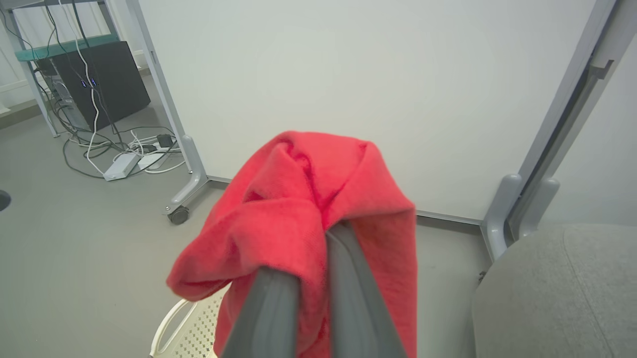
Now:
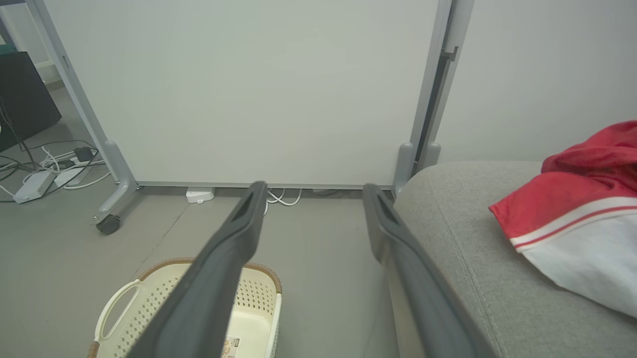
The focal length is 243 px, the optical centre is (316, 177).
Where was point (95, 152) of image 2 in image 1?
[175, 140]
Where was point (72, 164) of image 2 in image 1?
[154, 149]
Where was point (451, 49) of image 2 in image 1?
[601, 63]
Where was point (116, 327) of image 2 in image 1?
[171, 342]
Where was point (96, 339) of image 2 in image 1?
[152, 353]
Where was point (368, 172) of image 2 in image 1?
[454, 201]
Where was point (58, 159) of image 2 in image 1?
[143, 142]
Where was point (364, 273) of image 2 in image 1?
[437, 325]
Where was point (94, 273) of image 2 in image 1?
[160, 263]
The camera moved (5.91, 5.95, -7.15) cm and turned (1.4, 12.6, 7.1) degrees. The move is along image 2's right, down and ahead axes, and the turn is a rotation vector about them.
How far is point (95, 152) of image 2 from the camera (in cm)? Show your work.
In image 1: (175, 140)
Lens distortion: too large to triangulate
Depth by eye ≈ 113.1 cm
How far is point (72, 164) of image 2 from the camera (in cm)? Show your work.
In image 1: (154, 149)
Lens distortion: too large to triangulate
Depth by eye ≈ 105.4 cm
